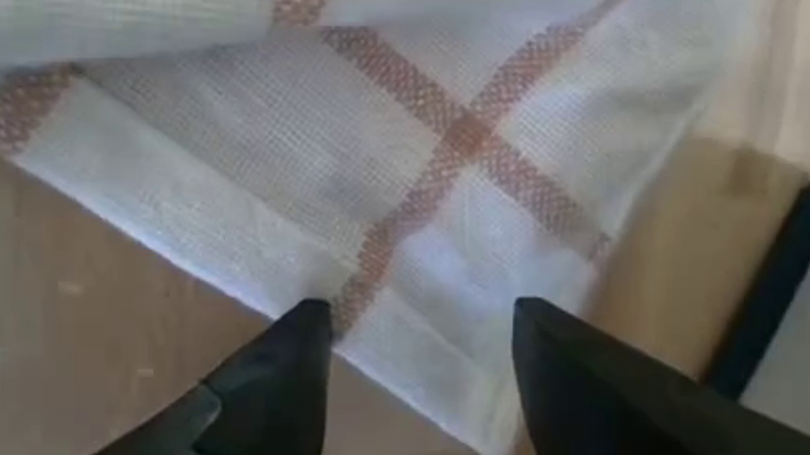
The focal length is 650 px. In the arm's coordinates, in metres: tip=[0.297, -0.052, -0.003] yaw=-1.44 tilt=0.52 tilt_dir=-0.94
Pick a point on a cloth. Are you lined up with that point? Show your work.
Cloth: at (350, 72)
Where the gripper would land: (384, 318)
Gap right in the picture ≈ -0.007 m
Gap up in the picture ≈ 0.044 m
Picture right, in the arm's axes = (cos(yaw), sin(yaw)) = (cos(-1.44), sin(-1.44)) = (0.130, -0.991)
Picture up, in the arm's axes = (-sin(yaw), cos(yaw)) = (0.991, 0.130)
Move = gap right × picture right + gap up × picture up = -0.007 × (0.130, -0.991) + 0.044 × (0.991, 0.130) = (0.043, 0.013) m
Goal = tip + move = (0.297, -0.052) + (0.043, 0.013) = (0.340, -0.039) m
Distance to move = √(0.043² + 0.013²) = 0.045 m
Lined up (within 0.02 m)? 0.045 ≥ 0.02, so no
